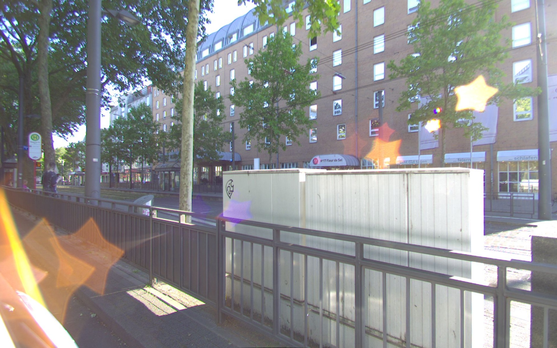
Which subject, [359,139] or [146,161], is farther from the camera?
[146,161]

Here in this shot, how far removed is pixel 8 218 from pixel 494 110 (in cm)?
2597

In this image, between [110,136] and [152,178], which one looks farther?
[152,178]

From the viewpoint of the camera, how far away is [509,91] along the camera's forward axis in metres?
11.8

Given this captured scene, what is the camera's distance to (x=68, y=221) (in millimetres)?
6456

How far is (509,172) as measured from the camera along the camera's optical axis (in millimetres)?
22414

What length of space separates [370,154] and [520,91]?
18954 mm

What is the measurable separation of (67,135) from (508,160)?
166 feet

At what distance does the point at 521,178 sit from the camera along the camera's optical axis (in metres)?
21.9

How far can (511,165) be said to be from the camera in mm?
22402

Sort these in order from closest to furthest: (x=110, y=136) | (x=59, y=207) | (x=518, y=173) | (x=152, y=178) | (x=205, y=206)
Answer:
(x=59, y=207) < (x=205, y=206) < (x=518, y=173) < (x=110, y=136) < (x=152, y=178)

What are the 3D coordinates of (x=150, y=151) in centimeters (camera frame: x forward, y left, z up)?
(3781, 1614, 277)

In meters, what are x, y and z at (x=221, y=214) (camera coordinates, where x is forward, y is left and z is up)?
(13.32, 2.41, -1.86)

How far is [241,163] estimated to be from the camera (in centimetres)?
4393

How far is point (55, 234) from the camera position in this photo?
281 inches

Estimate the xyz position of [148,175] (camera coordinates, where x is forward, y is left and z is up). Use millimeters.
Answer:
(67127, 29190, -590)

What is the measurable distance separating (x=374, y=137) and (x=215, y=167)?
2806 cm

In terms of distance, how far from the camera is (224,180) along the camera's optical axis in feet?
10.1

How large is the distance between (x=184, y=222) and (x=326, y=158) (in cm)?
2245

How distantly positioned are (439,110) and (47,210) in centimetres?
1594

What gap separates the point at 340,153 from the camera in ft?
106

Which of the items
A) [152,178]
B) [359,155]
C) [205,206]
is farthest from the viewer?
[152,178]

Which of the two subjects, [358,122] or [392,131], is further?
[358,122]
